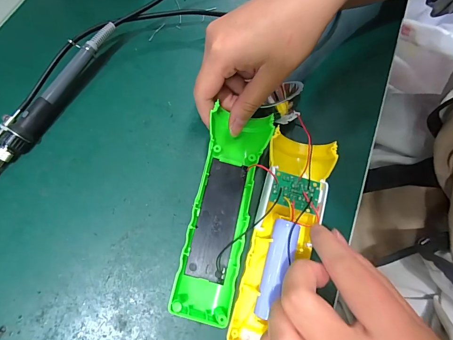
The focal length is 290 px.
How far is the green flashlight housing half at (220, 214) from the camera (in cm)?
22.7
